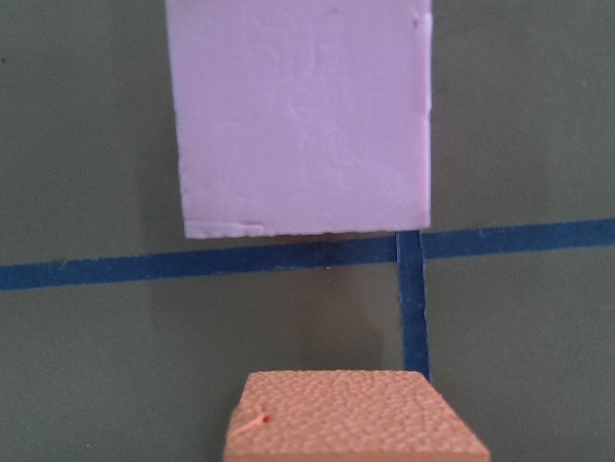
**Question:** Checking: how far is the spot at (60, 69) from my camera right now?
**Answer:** Approximately 169 mm.

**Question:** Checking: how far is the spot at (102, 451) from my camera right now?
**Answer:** Approximately 188 mm.

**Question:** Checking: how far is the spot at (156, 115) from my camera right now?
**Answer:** Approximately 170 mm.

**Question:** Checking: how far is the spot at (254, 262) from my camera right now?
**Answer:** Approximately 175 mm.

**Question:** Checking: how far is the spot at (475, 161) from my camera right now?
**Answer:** Approximately 167 mm.

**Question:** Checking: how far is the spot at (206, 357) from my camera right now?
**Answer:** Approximately 181 mm.

